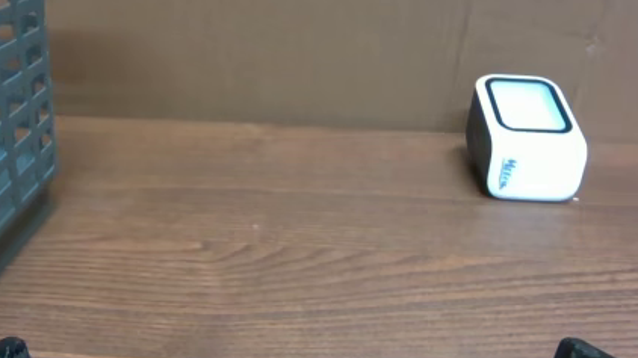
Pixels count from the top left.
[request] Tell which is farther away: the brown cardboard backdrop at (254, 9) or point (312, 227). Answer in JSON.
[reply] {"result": "brown cardboard backdrop at (254, 9)"}
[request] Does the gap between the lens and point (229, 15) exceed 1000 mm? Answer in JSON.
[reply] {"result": false}
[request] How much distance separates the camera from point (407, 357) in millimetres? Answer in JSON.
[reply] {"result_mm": 310}
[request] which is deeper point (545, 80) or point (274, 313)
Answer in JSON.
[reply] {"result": "point (545, 80)"}
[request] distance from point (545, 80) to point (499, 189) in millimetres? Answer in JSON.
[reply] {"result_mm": 139}
